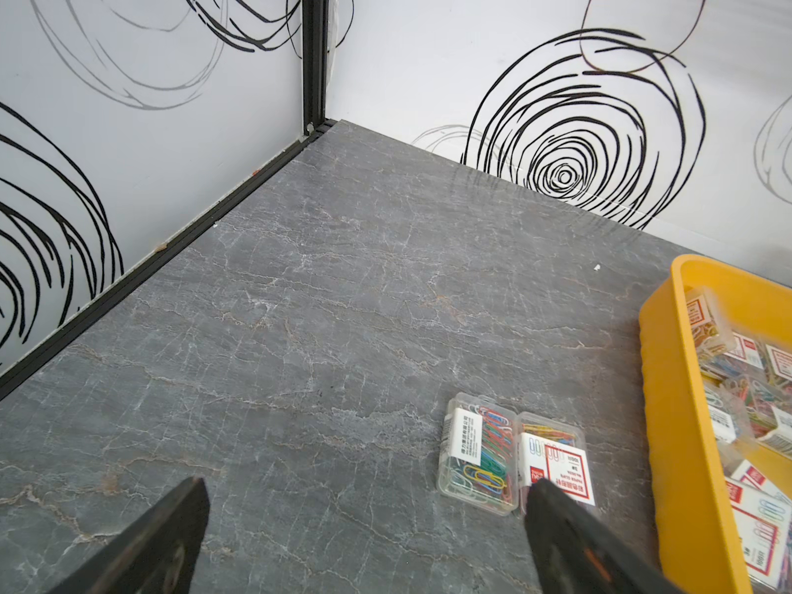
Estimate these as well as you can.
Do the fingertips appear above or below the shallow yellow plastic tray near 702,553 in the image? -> Above.
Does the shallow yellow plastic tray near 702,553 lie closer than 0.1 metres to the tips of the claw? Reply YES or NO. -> NO.
